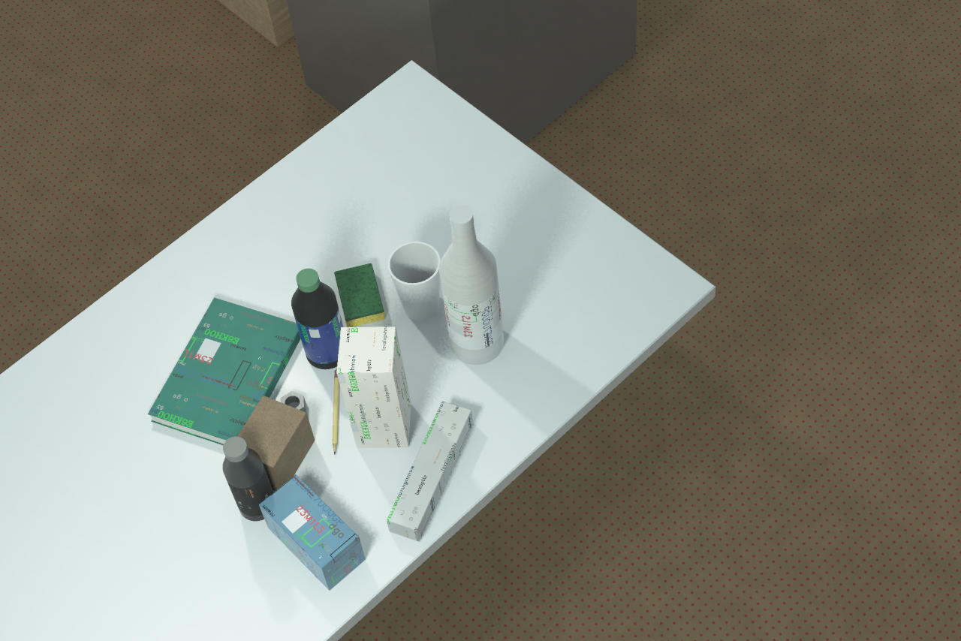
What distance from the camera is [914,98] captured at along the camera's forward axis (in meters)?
3.550

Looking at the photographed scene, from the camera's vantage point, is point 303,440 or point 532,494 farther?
point 532,494

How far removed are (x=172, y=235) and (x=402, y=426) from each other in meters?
1.453

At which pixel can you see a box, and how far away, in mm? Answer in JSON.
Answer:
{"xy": [312, 532], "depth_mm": 2084}

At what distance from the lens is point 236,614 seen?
2.105 m

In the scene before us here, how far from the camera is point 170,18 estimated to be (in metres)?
3.826

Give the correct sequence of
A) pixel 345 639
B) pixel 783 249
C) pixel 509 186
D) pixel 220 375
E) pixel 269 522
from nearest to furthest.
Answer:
pixel 269 522, pixel 220 375, pixel 509 186, pixel 345 639, pixel 783 249

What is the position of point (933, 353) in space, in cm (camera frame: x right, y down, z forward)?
(88.6, 6.5, 319.8)

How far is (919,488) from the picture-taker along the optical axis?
3.043 m

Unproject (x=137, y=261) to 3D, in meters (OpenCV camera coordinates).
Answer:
(-0.724, -0.124, 3.447)

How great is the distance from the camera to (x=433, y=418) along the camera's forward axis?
88.35 inches

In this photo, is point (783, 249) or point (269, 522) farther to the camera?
point (783, 249)

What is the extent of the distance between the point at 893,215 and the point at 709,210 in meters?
0.378

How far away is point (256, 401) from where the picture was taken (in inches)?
88.68

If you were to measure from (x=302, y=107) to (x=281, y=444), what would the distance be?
163.8cm

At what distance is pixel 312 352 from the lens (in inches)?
89.20

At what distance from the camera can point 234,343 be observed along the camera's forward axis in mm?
2307

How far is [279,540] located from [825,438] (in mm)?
1328
